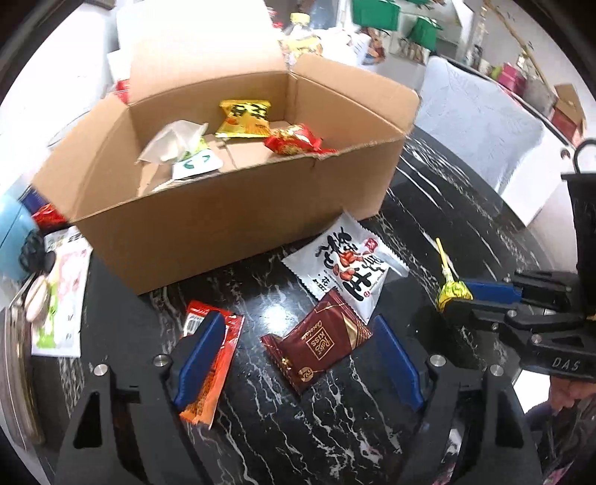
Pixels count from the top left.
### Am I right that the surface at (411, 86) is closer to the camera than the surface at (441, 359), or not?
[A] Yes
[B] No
B

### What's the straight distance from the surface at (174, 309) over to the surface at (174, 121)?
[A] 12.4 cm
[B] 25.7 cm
B

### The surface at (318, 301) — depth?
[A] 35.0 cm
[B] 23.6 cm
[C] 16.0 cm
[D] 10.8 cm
C

